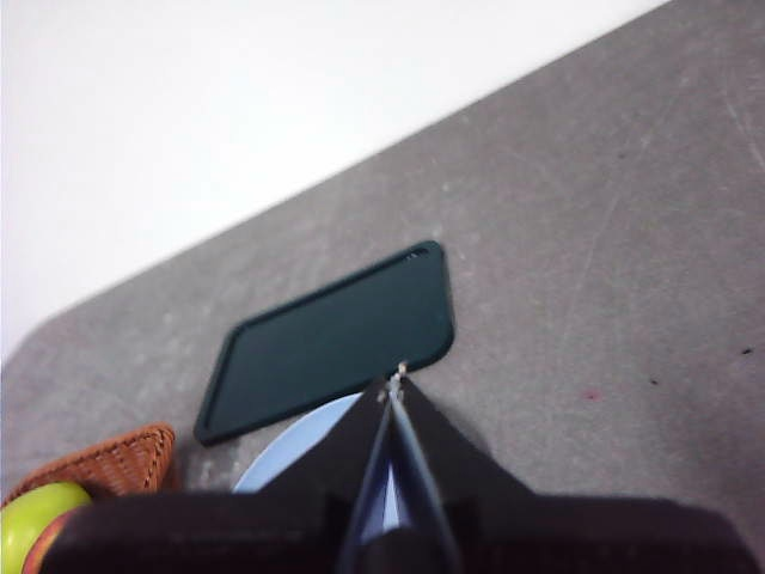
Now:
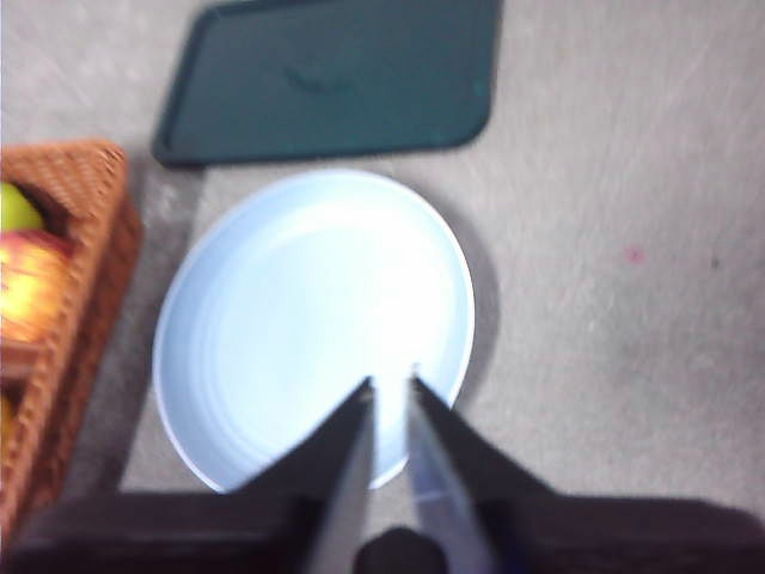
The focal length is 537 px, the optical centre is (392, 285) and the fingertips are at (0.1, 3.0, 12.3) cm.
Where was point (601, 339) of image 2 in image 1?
[587, 468]
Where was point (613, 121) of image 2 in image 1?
[544, 310]
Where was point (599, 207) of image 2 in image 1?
[552, 370]
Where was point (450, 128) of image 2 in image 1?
[424, 348]
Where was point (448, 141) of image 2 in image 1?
[427, 357]
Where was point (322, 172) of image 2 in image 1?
[330, 400]
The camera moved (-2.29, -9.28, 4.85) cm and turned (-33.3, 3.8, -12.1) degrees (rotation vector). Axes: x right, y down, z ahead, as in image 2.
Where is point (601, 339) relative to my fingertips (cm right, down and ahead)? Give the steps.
Match in image 1: (587, 468)
Lens distortion: small
With the camera's turn undone = (587, 468) rotated by (33.3, -3.8, 12.1) degrees = (533, 180)
Disparity in y = 180 − 339 = -159 px
Pixels from centre = 180 − 285 = -105 px
Depth = (focal length × move down − pixels from centre × move ahead) / disparity = (537 × (-9.28) − (-105) × 4.85) / (-159) = (-4983.36 − (-509.25)) / (-159) = -4474.11 / (-159) = 28.1 cm
Right of the camera = (x − centre x) × depth / focal length = (601 − 392) × 28.1 / 537 = 10.9 cm
Down from the camera = (y − centre y) × depth / focal length = (339 − 285) × 28.1 / 537 = 2.8 cm
Offset = (right, down, depth) − fingertips = (10.9, 2.8, 28.1) − (0.1, 3.0, 12.3) = (10.8, -0.2, 15.8) cm
Would closing now pinch that exact spot? no
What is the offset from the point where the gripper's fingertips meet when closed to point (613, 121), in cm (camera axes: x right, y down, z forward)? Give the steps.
Match in image 1: (544, 310)
Lens distortion: small
With the camera's turn undone = (544, 310) rotated by (33.3, -3.8, 12.1) degrees = (550, 7)
Disparity in y = 7 − 121 = -114 px
Pixels from centre = 7 − 285 = -278 px
Depth = (focal length × move down − pixels from centre × move ahead) / disparity = (537 × (-9.28) − (-278) × 4.85) / (-114) = (-4983.36 − (-1348.3)) / (-114) = -3635.06 / (-114) = 31.9 cm
Right of the camera = (x − centre x) × depth / focal length = (613 − 392) × 31.9 / 537 = 13.1 cm
Down from the camera = (y − centre y) × depth / focal length = (121 − 285) × 31.9 / 537 = -9.7 cm
Offset = (right, down, depth) − fingertips = (13.1, -9.7, 31.9) − (0.1, 3.0, 12.3) = (13.0, -12.7, 19.6) cm
Would closing now pinch that exact spot? no
